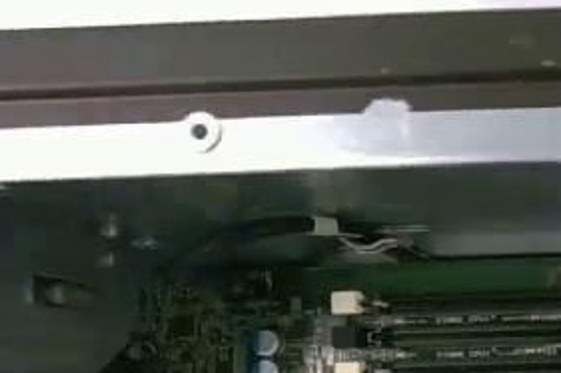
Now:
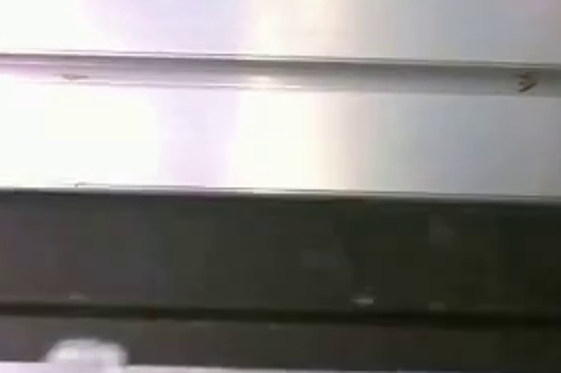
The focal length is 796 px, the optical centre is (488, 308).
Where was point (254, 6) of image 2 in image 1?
out of view
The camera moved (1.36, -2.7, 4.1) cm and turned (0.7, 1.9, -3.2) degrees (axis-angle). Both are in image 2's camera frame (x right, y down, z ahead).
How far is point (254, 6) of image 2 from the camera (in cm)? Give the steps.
Same point in image 1: out of view, so can't triangulate
Depth by eye: about 23.7 cm
